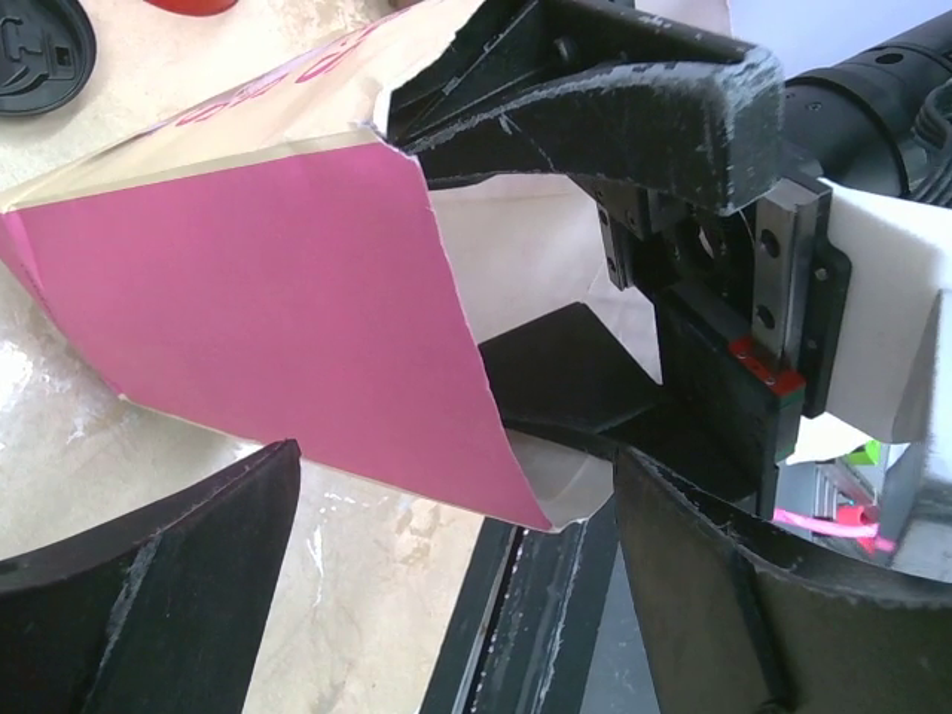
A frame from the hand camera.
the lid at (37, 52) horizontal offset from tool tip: 22.9 centimetres to the left
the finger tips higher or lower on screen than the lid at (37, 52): lower
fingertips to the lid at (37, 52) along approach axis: 24.8 centimetres
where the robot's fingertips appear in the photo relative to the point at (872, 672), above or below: above
